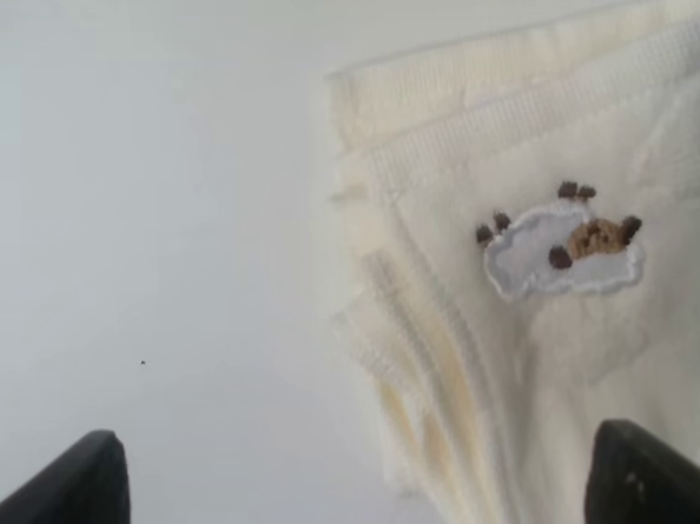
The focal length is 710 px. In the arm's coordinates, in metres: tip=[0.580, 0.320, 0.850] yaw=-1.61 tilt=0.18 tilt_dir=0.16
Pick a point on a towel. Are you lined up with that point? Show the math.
Towel: pixel (517, 205)
Going straight down, the gripper lands at: (350, 291)
Offset right in the picture ≈ 0.052 m
Offset up in the picture ≈ 0.028 m
Picture right, in the arm's axes = (cos(yaw), sin(yaw)) = (cos(-1.61), sin(-1.61)) = (-0.039, -0.999)
Picture up, in the arm's axes = (-sin(yaw), cos(yaw)) = (0.999, -0.039)
Move = offset right × picture right + offset up × picture up = 0.052 × (-0.039, -0.999) + 0.028 × (0.999, -0.039) = (0.026, -0.053) m
Goal = tip + move = (0.580, 0.320) + (0.026, -0.053) = (0.606, 0.267) m
Distance to move = √(0.026² + (-0.053)²) = 0.059 m
Lined up (within 0.02 m)? 0.059 ≥ 0.02, so no
